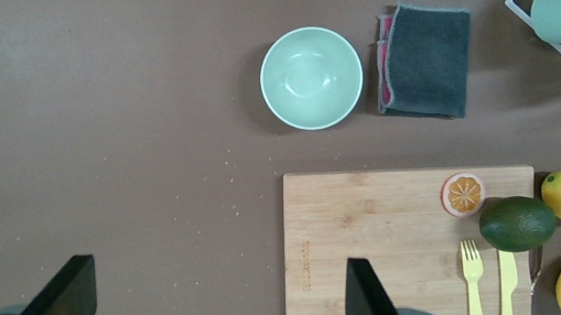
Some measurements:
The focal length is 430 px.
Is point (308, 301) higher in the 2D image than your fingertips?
No
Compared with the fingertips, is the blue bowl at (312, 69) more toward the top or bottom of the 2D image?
Top
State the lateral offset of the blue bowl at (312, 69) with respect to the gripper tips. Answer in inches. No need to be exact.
Right: 3 in
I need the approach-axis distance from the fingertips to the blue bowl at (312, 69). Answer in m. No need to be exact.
About 0.38 m
